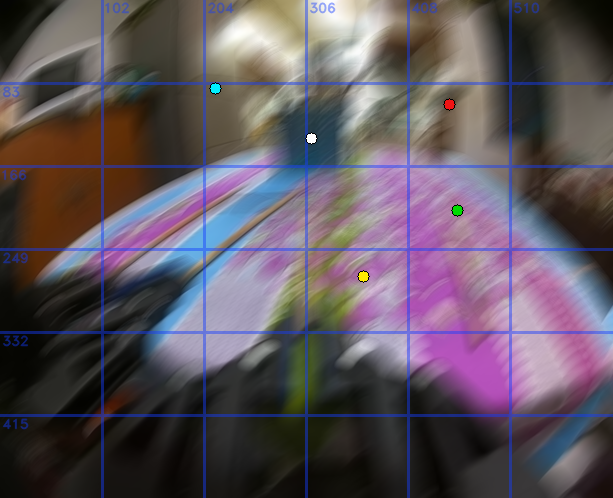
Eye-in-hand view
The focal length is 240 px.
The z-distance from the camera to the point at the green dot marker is 10 inches.
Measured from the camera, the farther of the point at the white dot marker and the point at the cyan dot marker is the point at the cyan dot marker.
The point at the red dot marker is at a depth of 43 inches.
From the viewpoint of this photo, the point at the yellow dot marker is 6 inches away.
